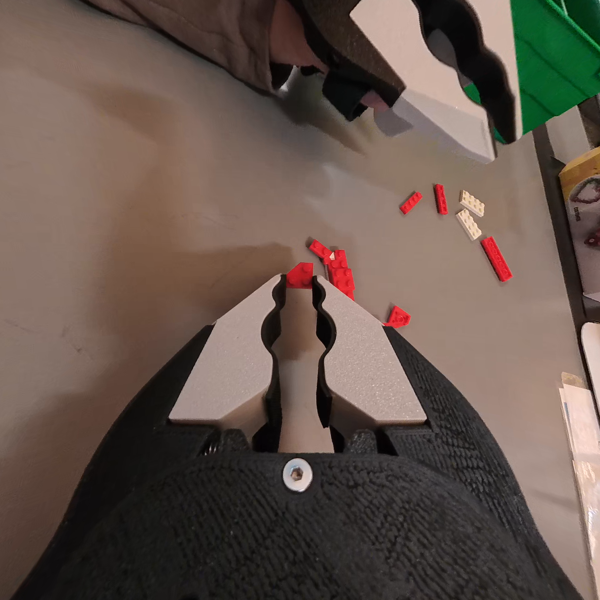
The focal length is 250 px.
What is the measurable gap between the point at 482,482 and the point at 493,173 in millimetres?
379

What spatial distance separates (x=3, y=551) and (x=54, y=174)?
0.173 m

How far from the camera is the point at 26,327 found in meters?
0.118

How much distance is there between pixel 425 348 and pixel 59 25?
1.089ft

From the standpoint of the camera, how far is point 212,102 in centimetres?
18.5

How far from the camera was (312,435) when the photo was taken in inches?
6.14

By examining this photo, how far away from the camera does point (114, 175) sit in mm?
148

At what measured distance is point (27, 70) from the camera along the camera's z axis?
144 mm

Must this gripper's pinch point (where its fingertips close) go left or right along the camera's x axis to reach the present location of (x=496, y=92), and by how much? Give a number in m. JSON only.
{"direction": "right", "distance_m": 0.101}

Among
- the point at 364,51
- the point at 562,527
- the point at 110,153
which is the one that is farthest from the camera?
the point at 562,527

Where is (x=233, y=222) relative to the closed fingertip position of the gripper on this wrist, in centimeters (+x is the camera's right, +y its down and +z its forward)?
(-4.4, -3.9, 1.6)

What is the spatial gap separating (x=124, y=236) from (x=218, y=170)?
7.6 cm

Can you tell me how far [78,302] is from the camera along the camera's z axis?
5.04 inches

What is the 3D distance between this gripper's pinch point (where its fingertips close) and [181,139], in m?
0.125

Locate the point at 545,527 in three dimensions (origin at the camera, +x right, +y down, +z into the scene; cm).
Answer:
(20.3, 18.8, 20.8)

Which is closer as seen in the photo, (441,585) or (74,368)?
(441,585)

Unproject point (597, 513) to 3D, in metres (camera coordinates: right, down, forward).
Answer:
(0.277, 0.199, 0.234)

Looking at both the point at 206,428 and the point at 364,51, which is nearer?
the point at 206,428

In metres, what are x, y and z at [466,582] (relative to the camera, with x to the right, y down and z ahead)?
(0.025, 0.042, 0.038)

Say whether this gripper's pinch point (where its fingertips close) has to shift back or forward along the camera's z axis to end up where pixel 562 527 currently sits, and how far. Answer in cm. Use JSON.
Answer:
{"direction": "forward", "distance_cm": 6.2}

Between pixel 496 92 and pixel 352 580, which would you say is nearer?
pixel 352 580

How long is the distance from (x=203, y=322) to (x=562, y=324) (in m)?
0.383

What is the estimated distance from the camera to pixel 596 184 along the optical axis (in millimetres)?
333

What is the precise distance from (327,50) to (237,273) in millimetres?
122

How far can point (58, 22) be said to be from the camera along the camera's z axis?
6.17 inches

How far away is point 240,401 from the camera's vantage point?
68 millimetres

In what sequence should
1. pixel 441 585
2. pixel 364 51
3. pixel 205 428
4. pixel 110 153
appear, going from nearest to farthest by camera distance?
pixel 441 585
pixel 205 428
pixel 364 51
pixel 110 153
